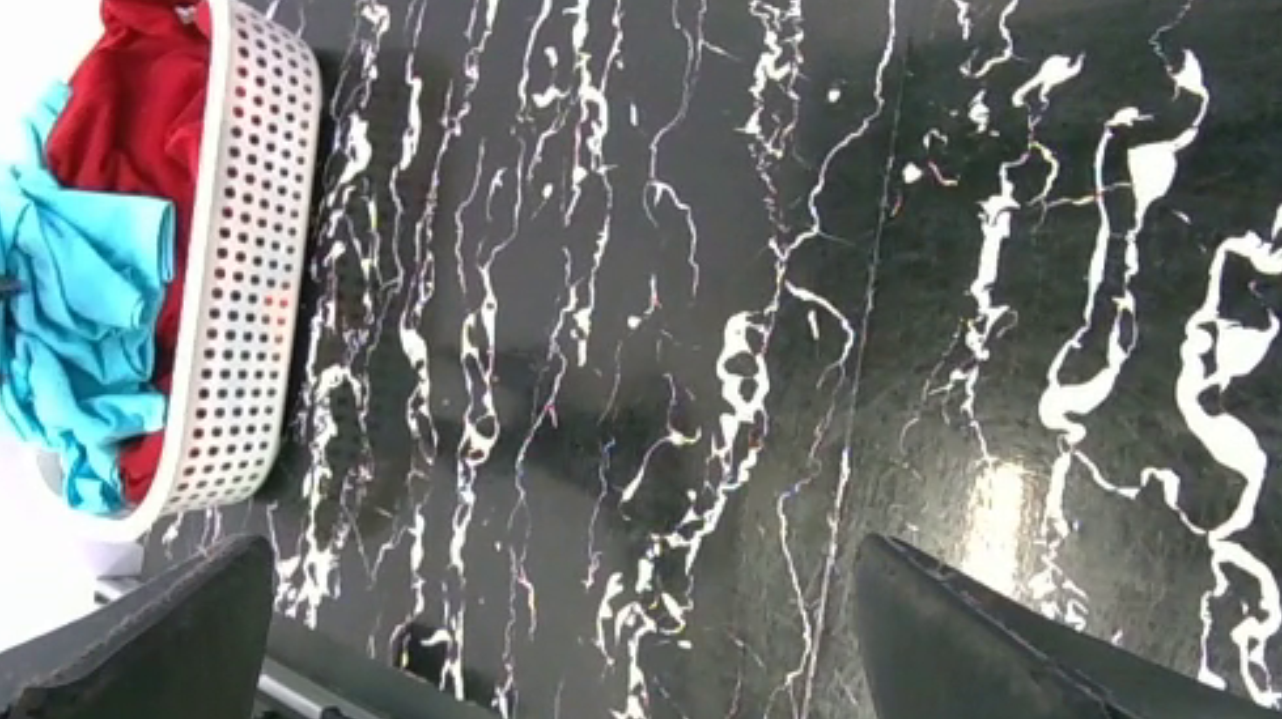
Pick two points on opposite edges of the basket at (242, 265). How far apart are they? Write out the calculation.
True size ≈ 29.9 cm
Edges: (169, 514), (258, 15)
Apparent size = √((258 − 169)² + (514 − 15)²) = 507 px
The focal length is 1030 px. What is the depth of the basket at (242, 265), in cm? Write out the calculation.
Depth = focal length × true size / apparent size = 1030 × 29.9 / 507 = 60.7 cm
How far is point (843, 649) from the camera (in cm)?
37.5
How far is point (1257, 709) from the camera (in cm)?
8.5
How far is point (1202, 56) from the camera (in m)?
0.307
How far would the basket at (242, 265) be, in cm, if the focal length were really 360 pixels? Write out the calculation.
Depth = focal length × true size / apparent size = 360 × 29.9 / 507 = 21.2 cm
